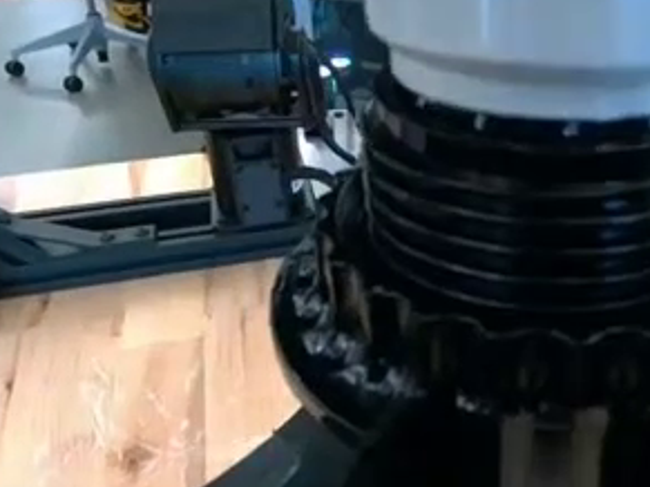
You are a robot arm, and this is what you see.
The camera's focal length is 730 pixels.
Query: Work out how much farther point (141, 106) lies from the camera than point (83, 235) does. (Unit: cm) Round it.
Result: roughly 240 cm
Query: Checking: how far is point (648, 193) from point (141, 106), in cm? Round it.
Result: roughly 295 cm
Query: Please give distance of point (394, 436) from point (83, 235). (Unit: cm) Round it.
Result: roughly 43 cm
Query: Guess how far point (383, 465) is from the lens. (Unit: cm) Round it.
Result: roughly 8 cm
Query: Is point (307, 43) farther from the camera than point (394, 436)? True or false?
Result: true
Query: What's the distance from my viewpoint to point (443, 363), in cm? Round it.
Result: roughly 7 cm
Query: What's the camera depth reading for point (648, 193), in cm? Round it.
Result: roughly 6 cm
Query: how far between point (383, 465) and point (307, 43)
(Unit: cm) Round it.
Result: roughly 37 cm
